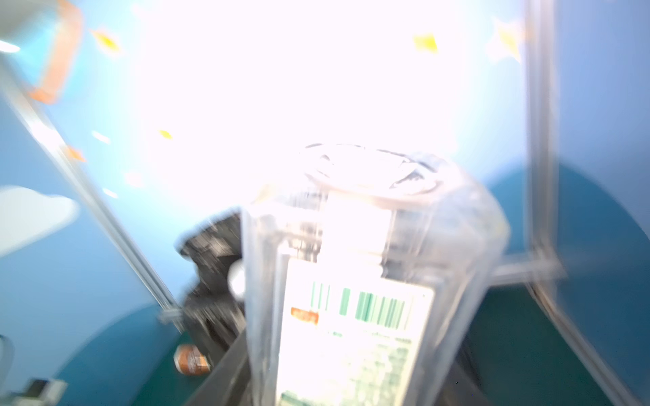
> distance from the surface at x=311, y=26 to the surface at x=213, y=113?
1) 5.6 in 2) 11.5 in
2) 11.5 in
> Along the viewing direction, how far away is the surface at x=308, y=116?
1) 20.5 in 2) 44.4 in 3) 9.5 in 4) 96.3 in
1) 20.5 in
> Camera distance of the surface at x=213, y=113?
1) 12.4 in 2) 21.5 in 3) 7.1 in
2) 21.5 in
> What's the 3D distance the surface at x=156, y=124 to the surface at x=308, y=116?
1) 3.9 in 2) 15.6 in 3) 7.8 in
2) 15.6 in
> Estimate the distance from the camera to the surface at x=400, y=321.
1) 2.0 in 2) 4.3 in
1) 2.0 in
